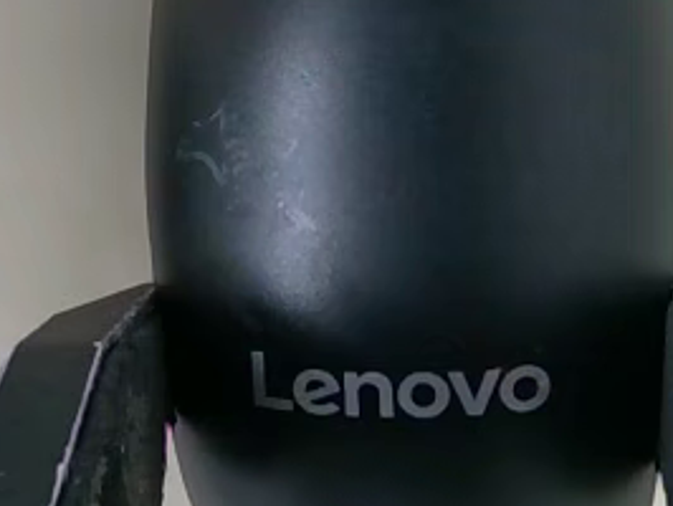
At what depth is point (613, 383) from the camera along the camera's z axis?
0.286 feet

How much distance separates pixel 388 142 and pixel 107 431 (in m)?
0.033

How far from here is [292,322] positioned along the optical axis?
0.085 meters

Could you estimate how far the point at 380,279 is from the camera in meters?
0.083

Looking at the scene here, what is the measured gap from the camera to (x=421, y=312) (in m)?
0.083

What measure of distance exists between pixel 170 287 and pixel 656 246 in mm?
45

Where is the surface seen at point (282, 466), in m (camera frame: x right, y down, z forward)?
(-0.005, 0.019, 0.087)

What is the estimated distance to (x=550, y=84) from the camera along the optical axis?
0.282 ft

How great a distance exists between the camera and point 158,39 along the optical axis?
102mm

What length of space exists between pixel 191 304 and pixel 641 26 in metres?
0.049

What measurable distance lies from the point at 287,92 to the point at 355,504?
0.036m

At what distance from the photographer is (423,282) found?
0.083m

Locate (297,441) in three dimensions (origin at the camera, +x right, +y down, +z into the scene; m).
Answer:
(-0.004, 0.016, 0.086)

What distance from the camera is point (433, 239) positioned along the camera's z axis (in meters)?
0.083

